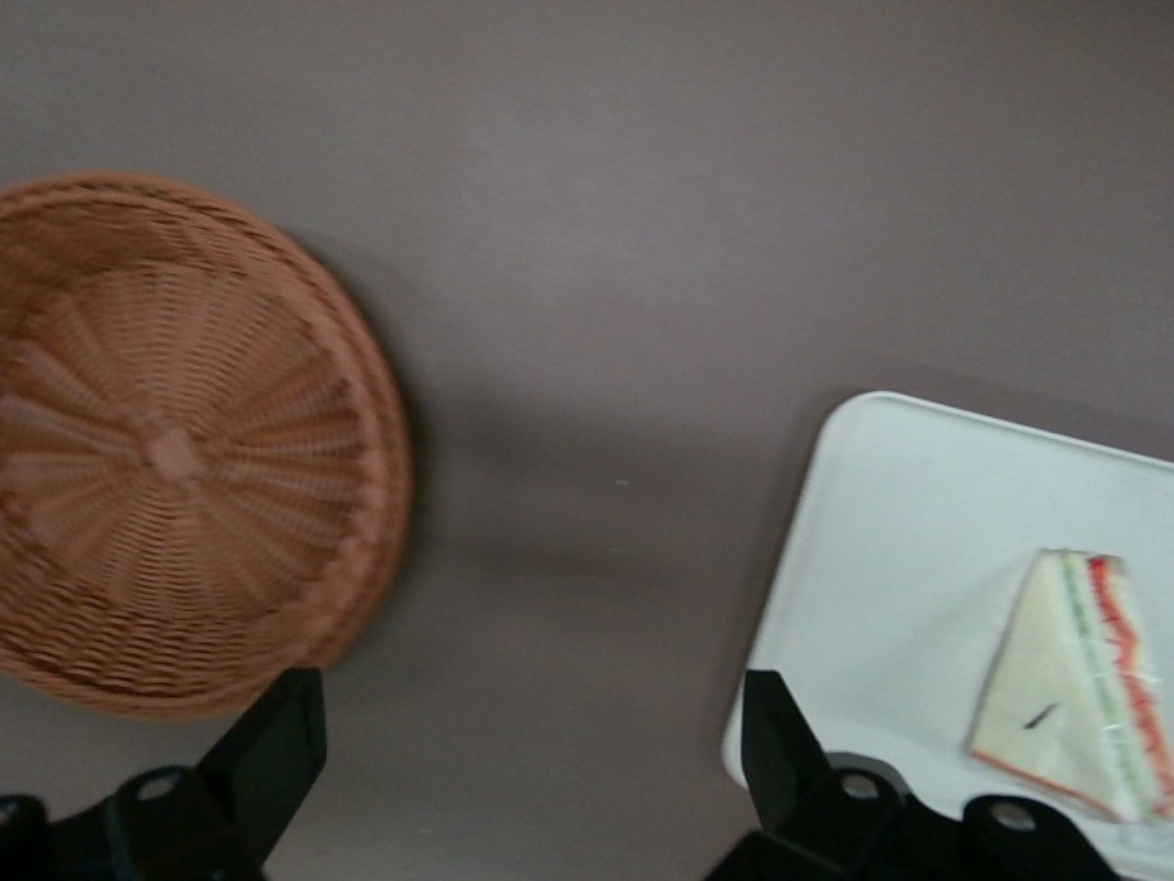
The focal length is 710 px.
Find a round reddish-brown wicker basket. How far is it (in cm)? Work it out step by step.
Pixel: (206, 467)
Edges: (205, 193), (205, 714)
Apparent size = 714 − 193 = 521 px
True size ≈ 27.8 cm
Depth = focal length × true size ÷ apparent size = 710 × 27.8 ÷ 521 = 37.9 cm
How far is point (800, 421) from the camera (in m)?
0.414
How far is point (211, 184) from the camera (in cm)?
39.3
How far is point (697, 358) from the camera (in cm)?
40.8
